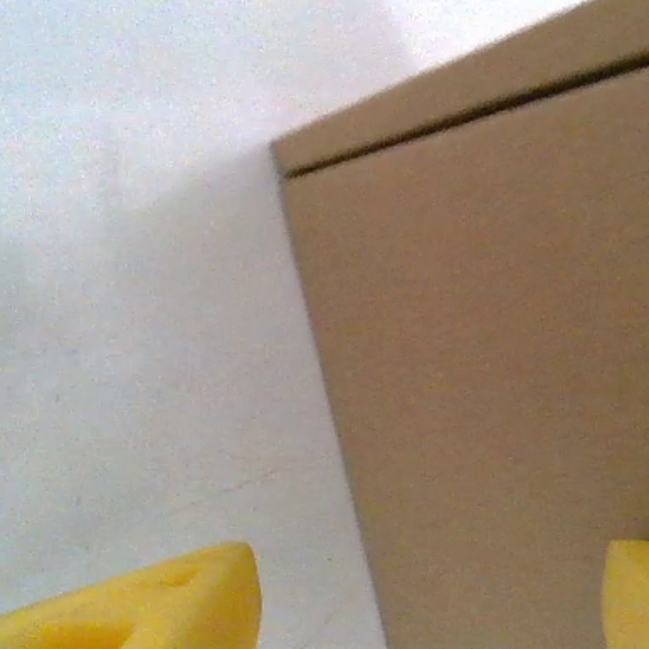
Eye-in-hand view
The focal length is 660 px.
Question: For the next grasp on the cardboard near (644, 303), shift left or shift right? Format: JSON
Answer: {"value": "right"}

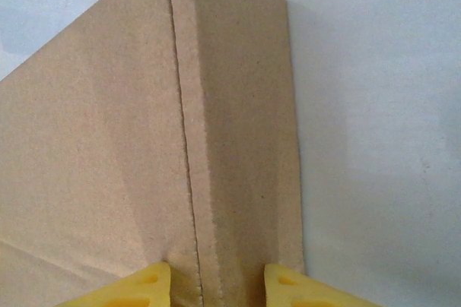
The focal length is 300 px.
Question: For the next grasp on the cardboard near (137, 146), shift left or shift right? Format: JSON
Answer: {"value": "left"}

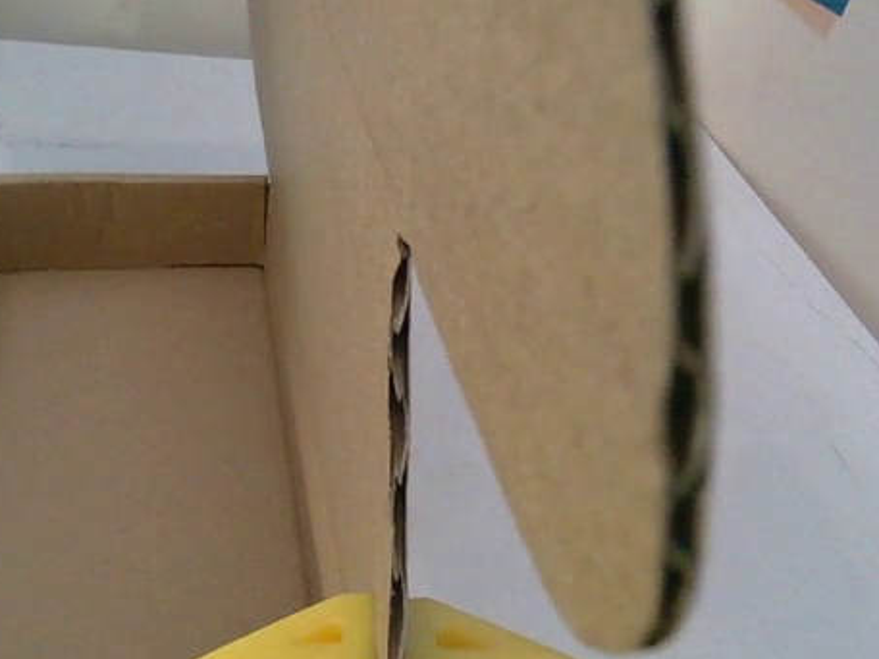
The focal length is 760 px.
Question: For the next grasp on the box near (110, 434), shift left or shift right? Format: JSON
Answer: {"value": "left"}

